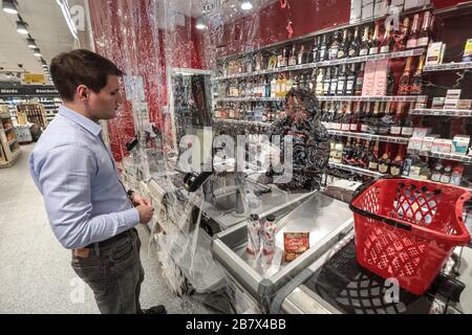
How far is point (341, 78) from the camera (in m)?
2.46
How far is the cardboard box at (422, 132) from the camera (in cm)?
205.5
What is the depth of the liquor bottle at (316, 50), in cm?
263.9
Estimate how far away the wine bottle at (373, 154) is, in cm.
247.5
